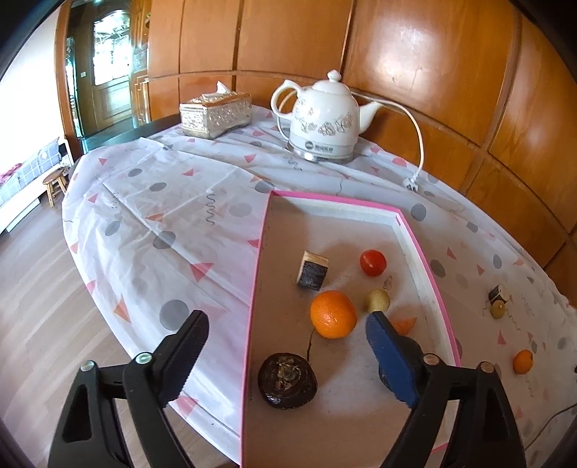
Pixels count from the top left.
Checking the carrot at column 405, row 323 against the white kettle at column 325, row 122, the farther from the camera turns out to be the white kettle.
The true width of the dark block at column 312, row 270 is 25 mm.
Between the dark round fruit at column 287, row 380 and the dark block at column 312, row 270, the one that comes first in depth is the dark round fruit.
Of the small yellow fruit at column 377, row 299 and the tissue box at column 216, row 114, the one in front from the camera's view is the small yellow fruit.
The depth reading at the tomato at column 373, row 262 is 225 mm.
